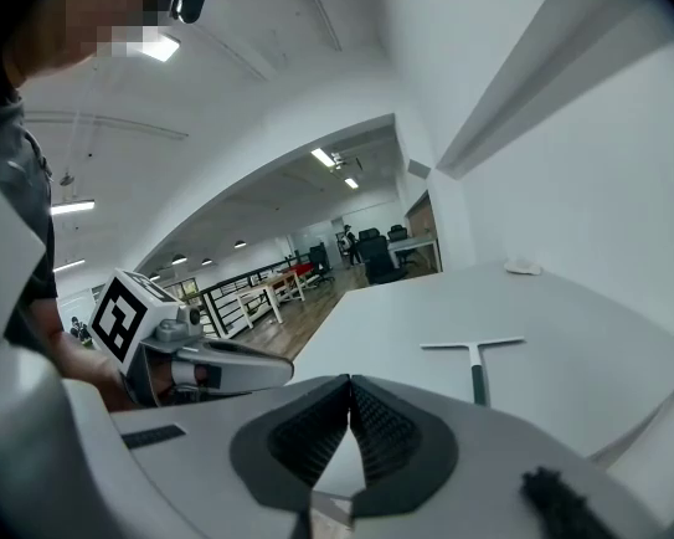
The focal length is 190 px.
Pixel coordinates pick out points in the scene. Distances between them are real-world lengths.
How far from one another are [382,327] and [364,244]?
7.502ft

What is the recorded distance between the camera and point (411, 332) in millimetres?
514

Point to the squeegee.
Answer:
(476, 354)

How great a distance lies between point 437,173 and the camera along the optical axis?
139.3 centimetres

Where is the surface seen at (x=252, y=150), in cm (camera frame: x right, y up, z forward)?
(-100.4, 140.0, 195.7)

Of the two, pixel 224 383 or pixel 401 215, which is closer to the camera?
pixel 224 383

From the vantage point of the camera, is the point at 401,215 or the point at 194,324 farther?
the point at 401,215

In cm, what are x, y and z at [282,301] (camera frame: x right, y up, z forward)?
(-143.0, -81.3, 476.8)

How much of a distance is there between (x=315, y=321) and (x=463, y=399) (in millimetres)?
2780

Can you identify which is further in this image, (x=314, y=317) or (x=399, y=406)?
(x=314, y=317)

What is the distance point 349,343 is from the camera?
1.881 ft

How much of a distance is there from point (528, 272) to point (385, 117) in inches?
70.66

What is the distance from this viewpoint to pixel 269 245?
5.112 meters

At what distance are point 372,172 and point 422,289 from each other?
5315 millimetres

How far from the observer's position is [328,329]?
0.724 metres

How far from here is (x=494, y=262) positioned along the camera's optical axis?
2.771 ft

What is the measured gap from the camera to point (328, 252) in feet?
18.380

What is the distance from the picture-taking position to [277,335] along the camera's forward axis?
2.729m
